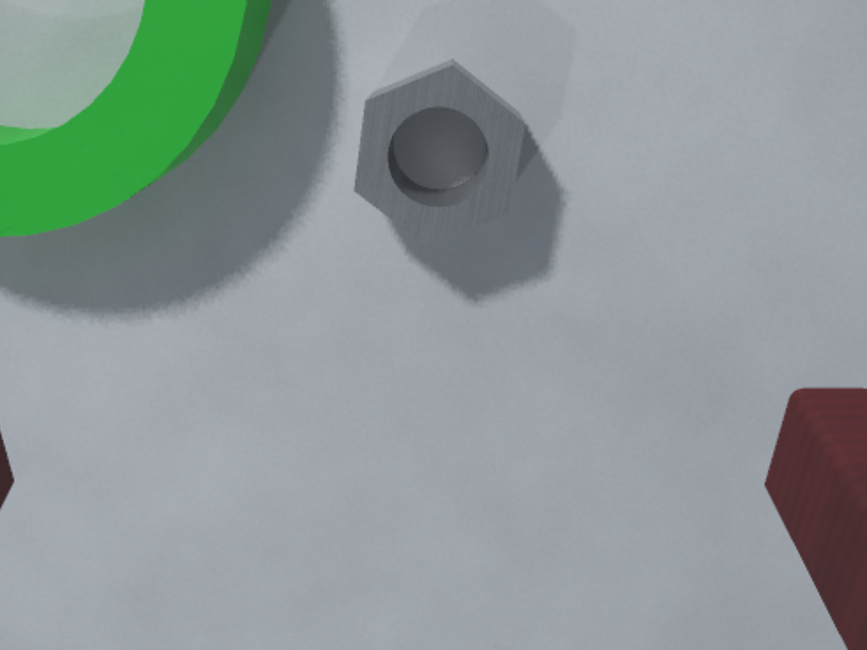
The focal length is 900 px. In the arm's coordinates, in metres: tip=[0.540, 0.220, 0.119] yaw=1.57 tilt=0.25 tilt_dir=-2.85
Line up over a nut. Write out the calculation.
Nut: pixel (428, 204)
Where the gripper would land: (419, 226)
Gap right in the picture ≈ 0.002 m
Gap up in the picture ≈ 0.005 m
Picture right, in the arm's axes = (cos(yaw), sin(yaw)) = (cos(1.57), sin(1.57)) = (0.001, 1.000)
Picture up, in the arm's axes = (-sin(yaw), cos(yaw)) = (-1.000, 0.001)
Move = gap right * picture right + gap up * picture up = 0.002 * (0.001, 1.000) + 0.005 * (-1.000, 0.001) = (-0.005, 0.002) m
Target = tip + move = (0.540, 0.220) + (-0.005, 0.002) = (0.535, 0.222) m
Distance to move = sqrt((-0.005)^2 + 0.002^2) = 0.005 m
Already lined up (within 0.02 m)? 0.005 < 0.02, so yes
